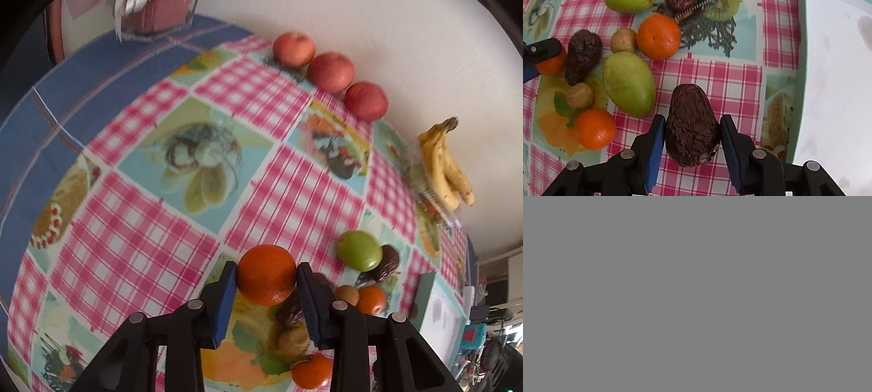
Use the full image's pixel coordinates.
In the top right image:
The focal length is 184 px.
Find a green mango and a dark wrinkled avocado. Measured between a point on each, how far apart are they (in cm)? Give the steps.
Green mango: pixel (629, 83), depth ≈ 11.9 cm
Dark wrinkled avocado: pixel (691, 126), depth ≈ 10.1 cm
Gap in the image plane ≈ 4.8 cm
Depth gap = 11.9 − 10.1 = 1.8 cm
Total distance = √(gap in the image plane² + depth gap²) = √(4.8² + 1.8²) = 5.1 cm
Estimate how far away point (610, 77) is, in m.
0.121
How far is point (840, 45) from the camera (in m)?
0.133
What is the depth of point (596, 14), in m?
0.179
